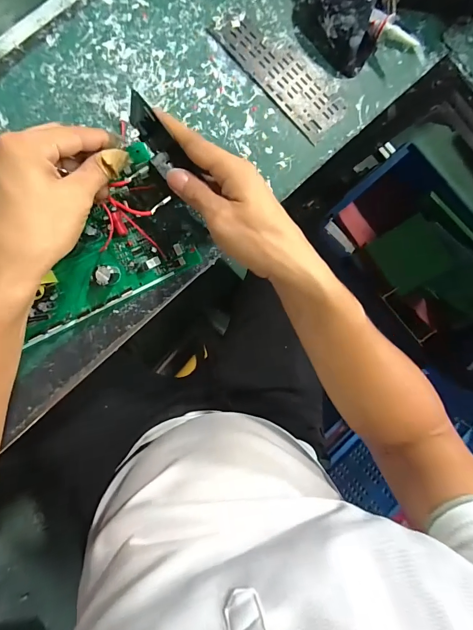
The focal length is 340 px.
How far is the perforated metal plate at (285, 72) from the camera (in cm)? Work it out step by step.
Endpoints: (227, 18), (330, 128)
Actual size ≈ 15.3 cm
Apparent size = √((330 - 227)² + (128 - 18)²) = 151 px
Depth = focal length × actual size / apparent size = 340 × 15.3 / 151 = 34.5 cm
